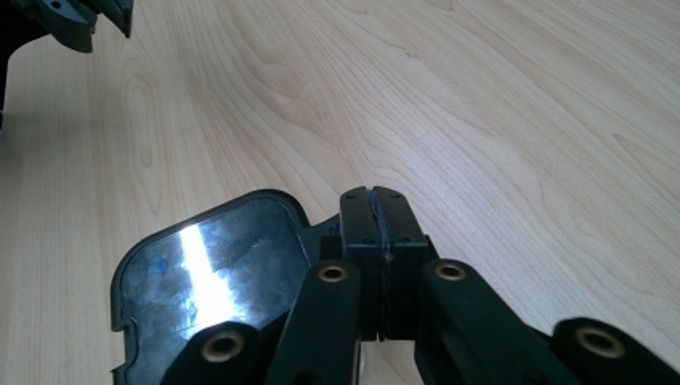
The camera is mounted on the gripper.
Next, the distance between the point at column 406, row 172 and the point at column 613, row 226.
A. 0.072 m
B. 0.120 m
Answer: B
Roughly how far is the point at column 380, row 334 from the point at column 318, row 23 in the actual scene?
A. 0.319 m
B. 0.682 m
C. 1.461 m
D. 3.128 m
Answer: A
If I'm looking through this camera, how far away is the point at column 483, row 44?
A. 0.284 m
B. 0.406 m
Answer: A
